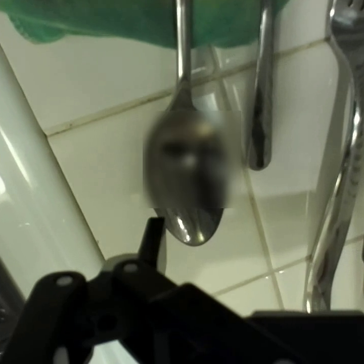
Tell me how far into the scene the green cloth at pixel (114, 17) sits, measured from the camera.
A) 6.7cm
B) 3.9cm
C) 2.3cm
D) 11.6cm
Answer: D) 11.6cm
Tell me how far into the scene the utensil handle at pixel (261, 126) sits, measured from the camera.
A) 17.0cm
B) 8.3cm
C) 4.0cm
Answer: A) 17.0cm
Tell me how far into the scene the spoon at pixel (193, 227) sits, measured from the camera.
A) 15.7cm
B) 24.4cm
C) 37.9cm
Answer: A) 15.7cm
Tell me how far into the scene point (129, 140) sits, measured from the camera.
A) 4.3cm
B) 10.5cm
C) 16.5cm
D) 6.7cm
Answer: C) 16.5cm
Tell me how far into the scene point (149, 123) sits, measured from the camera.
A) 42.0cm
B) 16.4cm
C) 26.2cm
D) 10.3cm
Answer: B) 16.4cm
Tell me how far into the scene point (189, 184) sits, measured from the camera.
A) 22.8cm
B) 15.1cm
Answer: B) 15.1cm
